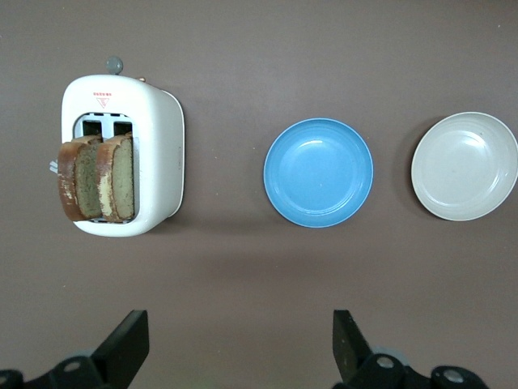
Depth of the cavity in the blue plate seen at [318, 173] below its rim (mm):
16
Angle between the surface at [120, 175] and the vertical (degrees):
4
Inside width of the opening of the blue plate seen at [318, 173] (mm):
187
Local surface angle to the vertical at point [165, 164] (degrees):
1
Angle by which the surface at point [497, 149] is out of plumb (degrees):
80
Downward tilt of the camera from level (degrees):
81
